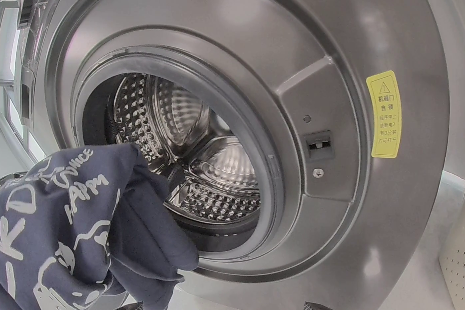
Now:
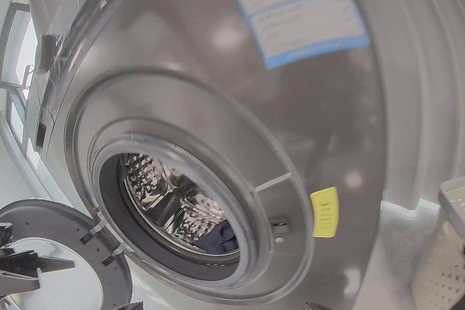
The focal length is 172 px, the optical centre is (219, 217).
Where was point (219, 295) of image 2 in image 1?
[232, 271]
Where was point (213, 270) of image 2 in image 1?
[224, 240]
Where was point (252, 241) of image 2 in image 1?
[278, 178]
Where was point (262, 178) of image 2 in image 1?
[292, 72]
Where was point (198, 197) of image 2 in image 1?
[203, 166]
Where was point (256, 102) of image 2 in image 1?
out of view
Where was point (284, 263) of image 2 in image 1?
[322, 212]
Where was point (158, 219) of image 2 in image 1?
[160, 190]
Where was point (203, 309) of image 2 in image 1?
[214, 289]
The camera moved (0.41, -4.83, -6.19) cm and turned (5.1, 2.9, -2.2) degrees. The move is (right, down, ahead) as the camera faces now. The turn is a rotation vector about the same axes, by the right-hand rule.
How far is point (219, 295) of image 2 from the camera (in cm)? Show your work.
In image 1: (232, 271)
Lens distortion: too large to triangulate
Estimated depth ≈ 38.3 cm
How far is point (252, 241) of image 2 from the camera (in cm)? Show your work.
In image 1: (278, 178)
Lens distortion: small
Without the rotation = (278, 178) rotated by (-5.1, -2.9, 2.2) degrees = (269, 196)
Shift in y = 196 − 241 = -45 px
Pixels from centre = 196 − 217 = -21 px
Depth = (focal length × move down − pixels from centre × move ahead) ÷ shift = (172 × (-4.83) − (-21) × (-6.19)) ÷ (-45) = (-830.76 − 129.99) ÷ (-45) = -960.75 ÷ (-45) = 21.4 cm
